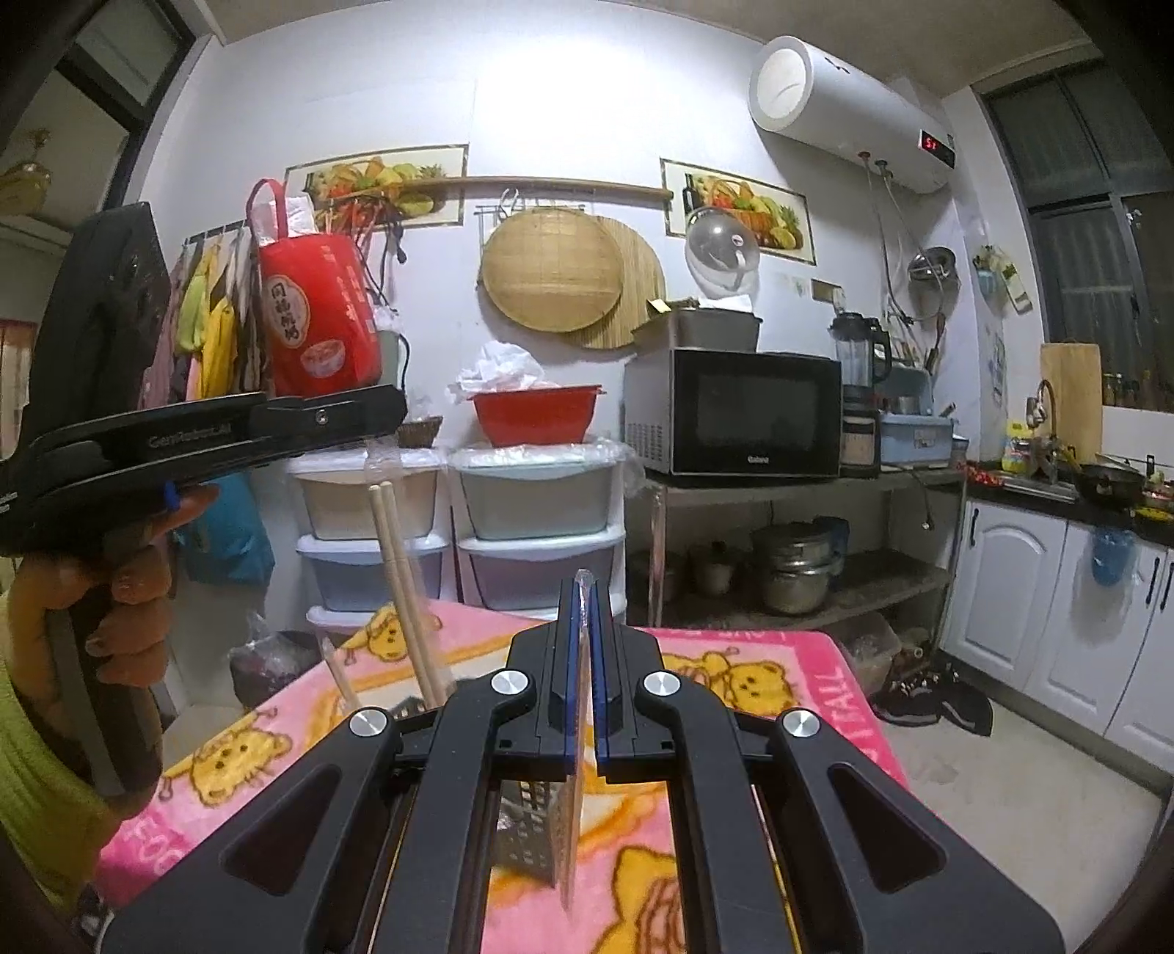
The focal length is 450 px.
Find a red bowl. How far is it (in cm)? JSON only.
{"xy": [540, 415], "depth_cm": 87.3}
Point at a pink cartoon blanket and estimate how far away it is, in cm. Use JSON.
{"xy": [621, 849], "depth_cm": 30.1}
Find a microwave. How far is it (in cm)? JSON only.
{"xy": [703, 412], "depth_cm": 87.7}
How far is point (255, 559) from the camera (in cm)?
96.9
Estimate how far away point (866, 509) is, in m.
1.472
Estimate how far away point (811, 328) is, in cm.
132.7
